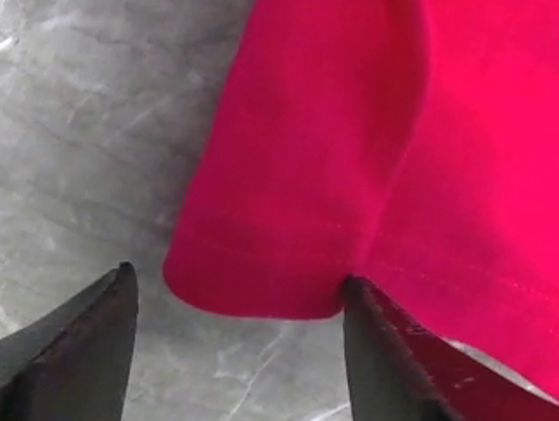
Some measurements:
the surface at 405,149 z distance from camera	143 mm
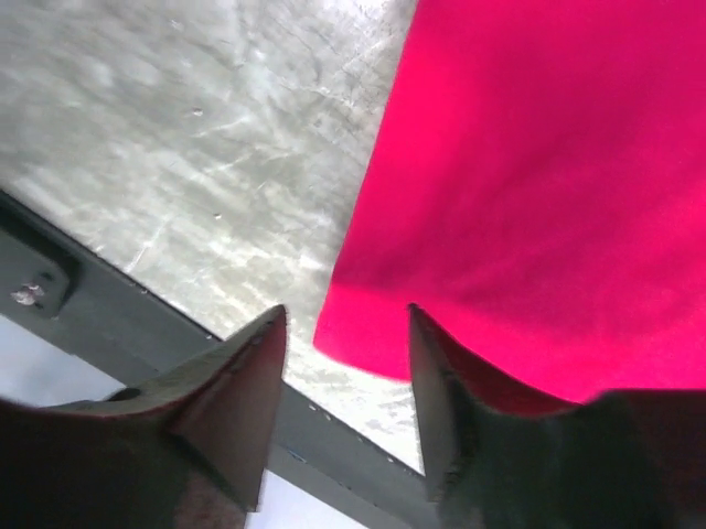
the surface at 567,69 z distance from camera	97 mm
